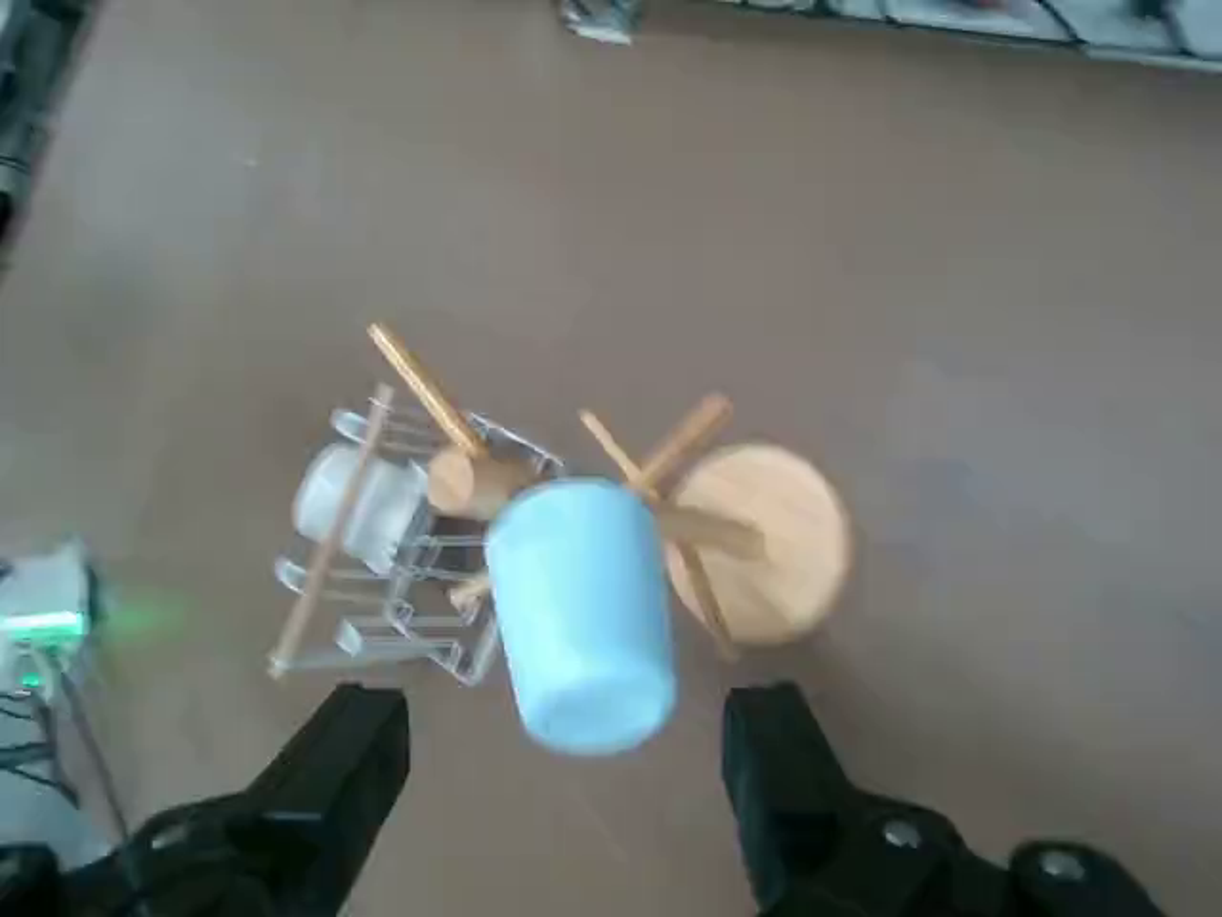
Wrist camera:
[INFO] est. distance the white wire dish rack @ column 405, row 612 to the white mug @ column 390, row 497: 187 mm
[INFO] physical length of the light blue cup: 103 mm
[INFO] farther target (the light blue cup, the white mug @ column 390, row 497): the white mug
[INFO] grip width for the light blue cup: 63 mm
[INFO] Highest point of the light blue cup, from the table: 342 mm
